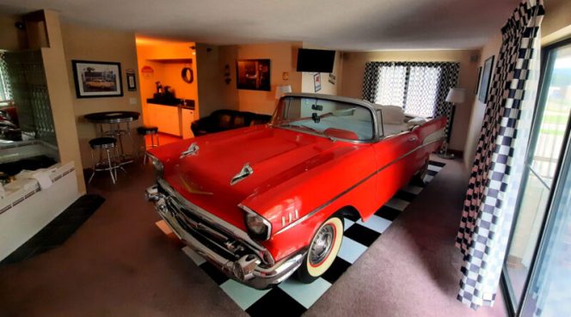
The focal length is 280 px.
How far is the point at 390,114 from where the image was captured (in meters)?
3.98

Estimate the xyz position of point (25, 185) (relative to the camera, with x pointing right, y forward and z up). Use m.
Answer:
(-2.58, 2.74, -0.26)

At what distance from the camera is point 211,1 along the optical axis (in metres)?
2.76

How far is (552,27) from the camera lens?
5.98ft

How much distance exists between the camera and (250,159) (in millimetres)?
2279

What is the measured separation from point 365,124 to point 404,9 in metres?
1.25

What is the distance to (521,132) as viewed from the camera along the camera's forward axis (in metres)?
1.64

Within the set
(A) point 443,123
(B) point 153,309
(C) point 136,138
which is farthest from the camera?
(C) point 136,138

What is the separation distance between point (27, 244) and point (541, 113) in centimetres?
467

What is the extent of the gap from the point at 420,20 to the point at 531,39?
2.01m

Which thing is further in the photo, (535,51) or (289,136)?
(289,136)

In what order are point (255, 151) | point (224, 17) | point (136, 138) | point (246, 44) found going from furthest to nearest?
point (246, 44) > point (136, 138) > point (224, 17) > point (255, 151)

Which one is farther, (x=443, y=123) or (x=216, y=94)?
(x=216, y=94)

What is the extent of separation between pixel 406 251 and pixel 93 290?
267 cm

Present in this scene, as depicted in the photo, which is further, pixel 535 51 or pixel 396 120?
pixel 396 120

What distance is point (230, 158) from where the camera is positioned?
2.30 m

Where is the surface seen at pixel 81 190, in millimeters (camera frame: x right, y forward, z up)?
(-2785, 3775, -434)

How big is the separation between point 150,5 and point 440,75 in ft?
19.7

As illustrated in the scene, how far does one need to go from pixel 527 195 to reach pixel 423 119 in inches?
74.8

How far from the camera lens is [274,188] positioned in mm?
1750

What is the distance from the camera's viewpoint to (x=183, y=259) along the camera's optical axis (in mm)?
2457

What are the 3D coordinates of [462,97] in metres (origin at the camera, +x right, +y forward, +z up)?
(3.63, 5.68, 1.25)

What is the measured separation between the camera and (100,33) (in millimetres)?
4660
